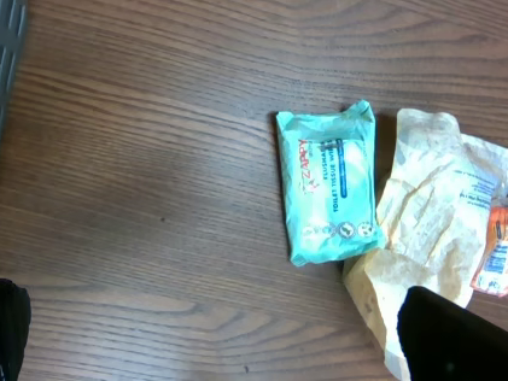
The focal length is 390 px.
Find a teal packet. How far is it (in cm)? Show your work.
Location: (325, 140)
Edge pixels: (325, 114), (338, 260)
Apparent size = sqrt((338 - 325)^2 + (260 - 114)^2) = 147 px
Real size: about 11.9 cm
Depth = focal length * real size / apparent size = 390 * 11.9 / 147 = 31.6 cm
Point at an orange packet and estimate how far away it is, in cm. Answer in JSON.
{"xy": [496, 279], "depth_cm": 31.2}
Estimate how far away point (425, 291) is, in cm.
8.8
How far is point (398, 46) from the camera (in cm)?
33.2
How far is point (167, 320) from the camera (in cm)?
33.1
